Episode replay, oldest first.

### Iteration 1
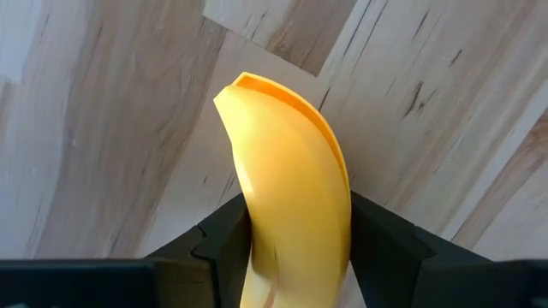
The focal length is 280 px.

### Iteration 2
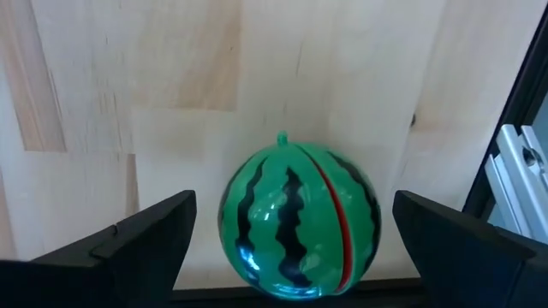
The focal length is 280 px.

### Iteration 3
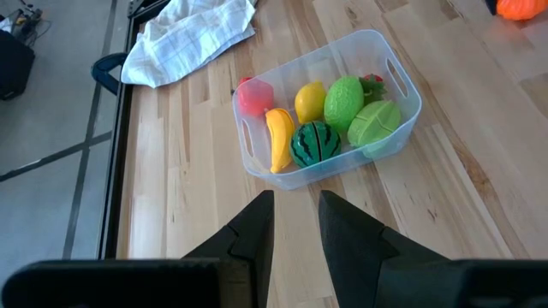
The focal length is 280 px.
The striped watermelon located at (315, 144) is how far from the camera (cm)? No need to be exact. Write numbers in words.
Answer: thirty-three centimetres
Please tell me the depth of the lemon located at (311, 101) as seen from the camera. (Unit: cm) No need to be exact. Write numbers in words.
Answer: thirty-six centimetres
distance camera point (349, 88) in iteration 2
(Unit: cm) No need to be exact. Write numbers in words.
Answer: thirteen centimetres
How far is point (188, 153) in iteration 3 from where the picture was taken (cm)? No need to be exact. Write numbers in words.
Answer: forty-six centimetres
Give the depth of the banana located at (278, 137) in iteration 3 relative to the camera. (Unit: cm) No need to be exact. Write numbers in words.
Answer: thirty-five centimetres
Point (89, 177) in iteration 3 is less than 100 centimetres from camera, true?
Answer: nope
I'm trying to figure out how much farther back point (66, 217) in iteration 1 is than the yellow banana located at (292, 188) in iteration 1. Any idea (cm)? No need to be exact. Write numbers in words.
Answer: three centimetres
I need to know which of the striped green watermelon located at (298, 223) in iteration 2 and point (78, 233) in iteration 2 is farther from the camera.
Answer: point (78, 233) in iteration 2
